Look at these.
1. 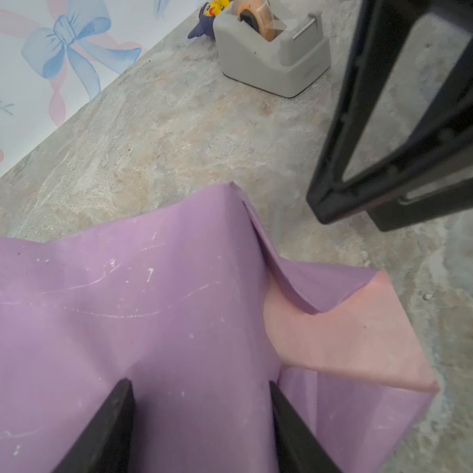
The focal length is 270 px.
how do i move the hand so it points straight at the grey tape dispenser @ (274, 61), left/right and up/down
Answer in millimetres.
right by 71 mm, then up by 117 mm
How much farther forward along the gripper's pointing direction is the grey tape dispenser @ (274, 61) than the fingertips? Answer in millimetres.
219 mm
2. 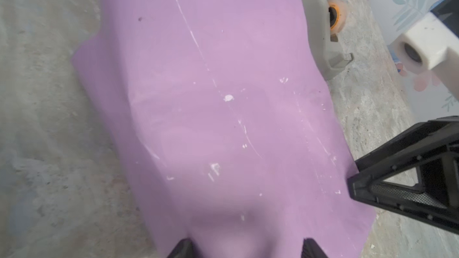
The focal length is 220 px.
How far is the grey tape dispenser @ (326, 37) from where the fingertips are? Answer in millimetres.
292 mm
